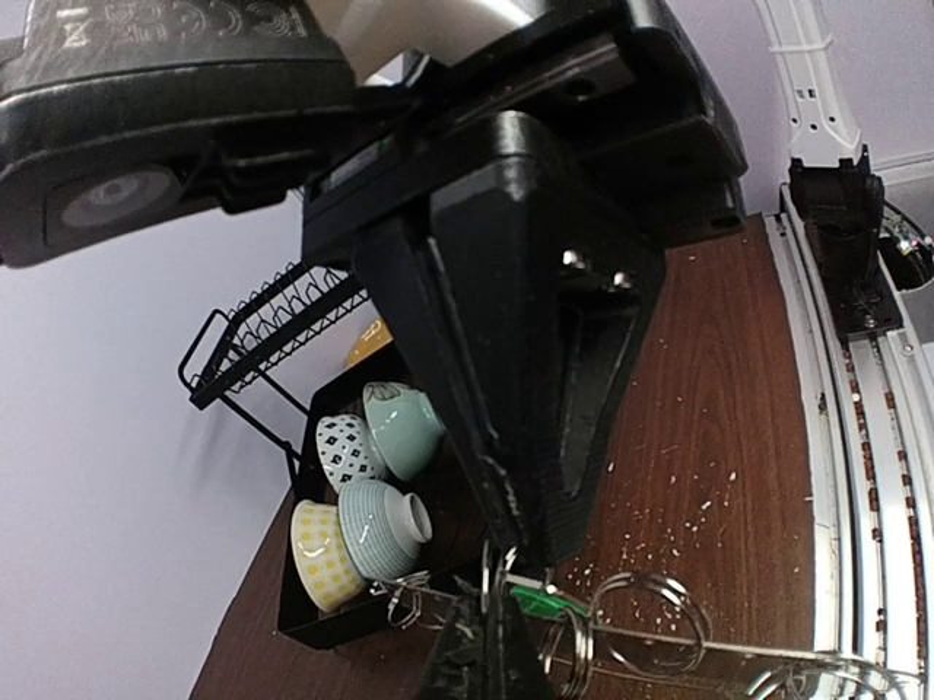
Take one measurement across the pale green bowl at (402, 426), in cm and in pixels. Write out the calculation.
True span ≈ 10.3 cm
Edge pixels: (377, 383), (424, 467)
Span in the image = sqrt((424 - 377)^2 + (467 - 383)^2) = 96 px
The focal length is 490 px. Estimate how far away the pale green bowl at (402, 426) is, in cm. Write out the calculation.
Depth = focal length * true span / span in the image = 490 * 10.3 / 96 = 52.6 cm
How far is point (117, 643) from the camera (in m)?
0.448
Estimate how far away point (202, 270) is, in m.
0.661
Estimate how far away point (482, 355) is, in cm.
8.6
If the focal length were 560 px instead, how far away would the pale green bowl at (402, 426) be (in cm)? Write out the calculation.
Depth = focal length * true span / span in the image = 560 * 10.3 / 96 = 60.1 cm
